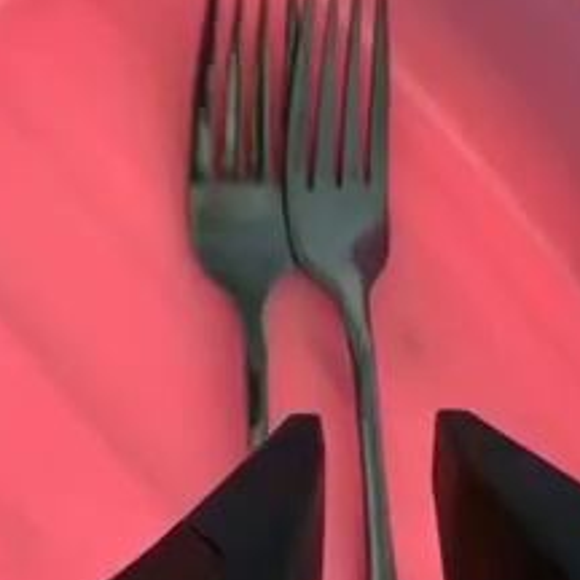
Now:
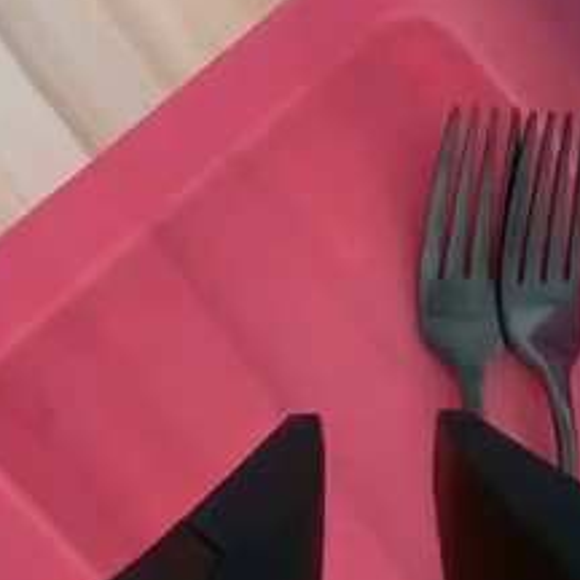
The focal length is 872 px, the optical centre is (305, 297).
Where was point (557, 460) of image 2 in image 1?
[359, 392]
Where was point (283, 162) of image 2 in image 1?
[15, 48]
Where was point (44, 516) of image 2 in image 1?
out of view
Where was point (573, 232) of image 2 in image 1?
[372, 127]
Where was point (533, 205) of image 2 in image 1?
[321, 96]
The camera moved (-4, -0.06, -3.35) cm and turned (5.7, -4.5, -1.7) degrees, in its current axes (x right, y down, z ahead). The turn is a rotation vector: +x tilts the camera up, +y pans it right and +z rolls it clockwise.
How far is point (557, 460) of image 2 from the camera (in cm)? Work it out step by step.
Match in image 1: (359, 392)
Lens distortion: small
With the camera's turn undone = (359, 392) rotated by (-5.7, 4.5, 1.7) degrees = (425, 485)
Shift in x = 425 - 557 = -132 px
Pixels from centre = 425 - 305 = 120 px
Depth = (focal length * move right - pixels from centre * move ahead) / shift = (872 * (-4) - 120 * (-3.35)) / (-132) = (-3488 - (-402)) / (-132) = -3086 / (-132) = 23.4 cm
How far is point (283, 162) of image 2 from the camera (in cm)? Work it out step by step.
Match in image 1: (15, 48)
Lens distortion: small
With the camera's turn undone = (15, 48) rotated by (-5.7, 4.5, 1.7) degrees = (101, 137)
Shift in x = 101 - 283 = -182 px
Pixels from centre = 101 - 305 = -204 px
Depth = (focal length * move right - pixels from centre * move ahead) / shift = (872 * (-4) - (-204) * (-3.35)) / (-182) = (-3488 - 683.4) / (-182) = -4171.4 / (-182) = 22.9 cm
